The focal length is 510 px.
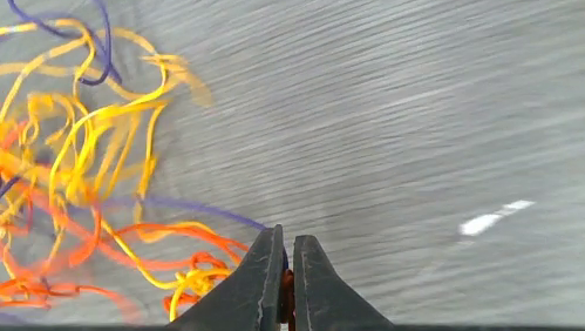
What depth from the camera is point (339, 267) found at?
20.6 centimetres

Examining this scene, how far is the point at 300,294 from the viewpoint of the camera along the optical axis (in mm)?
97

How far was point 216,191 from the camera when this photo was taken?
22.1 centimetres

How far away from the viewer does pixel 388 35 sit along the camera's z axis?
0.197 metres

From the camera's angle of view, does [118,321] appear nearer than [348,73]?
No

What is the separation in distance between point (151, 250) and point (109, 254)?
0.023 metres

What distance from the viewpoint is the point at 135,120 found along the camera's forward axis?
232 mm

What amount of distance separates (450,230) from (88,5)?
18.9cm

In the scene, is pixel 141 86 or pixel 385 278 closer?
pixel 385 278

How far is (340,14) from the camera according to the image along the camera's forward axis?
20.2 cm

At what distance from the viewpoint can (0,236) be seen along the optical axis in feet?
0.846

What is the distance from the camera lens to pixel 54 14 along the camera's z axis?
0.243 m

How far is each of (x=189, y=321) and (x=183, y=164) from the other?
0.149 meters

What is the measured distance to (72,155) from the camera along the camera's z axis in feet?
0.797

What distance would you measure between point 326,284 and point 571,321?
129 millimetres

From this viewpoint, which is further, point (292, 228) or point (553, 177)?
point (292, 228)

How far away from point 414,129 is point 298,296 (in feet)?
0.379

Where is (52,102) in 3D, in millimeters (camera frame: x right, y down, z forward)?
(-113, -29, 241)

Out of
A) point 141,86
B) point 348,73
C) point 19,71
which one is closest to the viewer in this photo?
point 348,73

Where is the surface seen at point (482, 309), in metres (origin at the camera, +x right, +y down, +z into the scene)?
(0.073, 0.055, 0.190)

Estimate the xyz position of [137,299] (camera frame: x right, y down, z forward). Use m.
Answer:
(-0.073, 0.063, 0.236)

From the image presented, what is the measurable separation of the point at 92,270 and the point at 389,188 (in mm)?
148

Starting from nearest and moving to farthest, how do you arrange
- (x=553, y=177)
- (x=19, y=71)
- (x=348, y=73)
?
(x=553, y=177) → (x=348, y=73) → (x=19, y=71)
